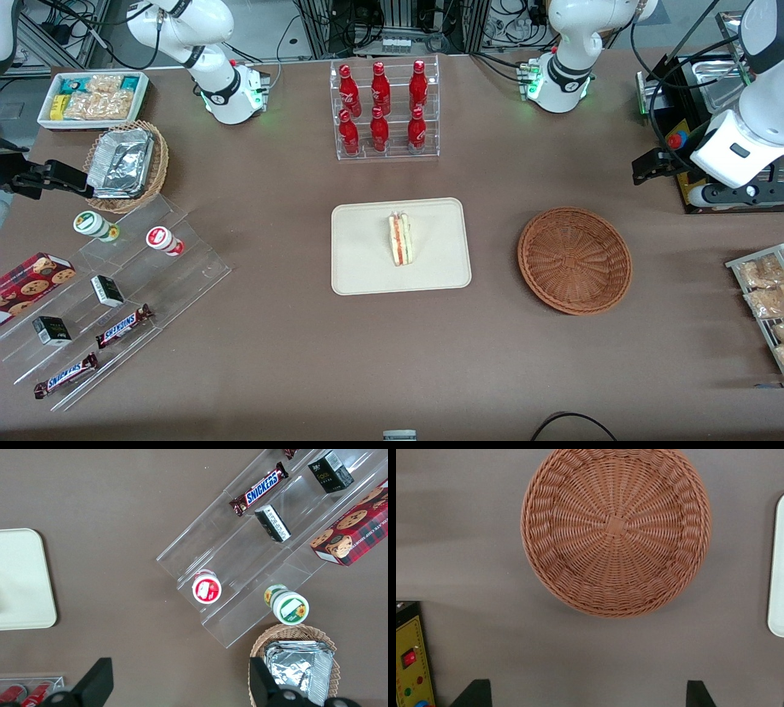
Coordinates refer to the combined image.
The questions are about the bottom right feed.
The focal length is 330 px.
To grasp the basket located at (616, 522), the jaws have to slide right.
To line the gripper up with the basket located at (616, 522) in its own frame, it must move 8.0 centimeters up.
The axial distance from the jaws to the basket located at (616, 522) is 40.4 centimeters.
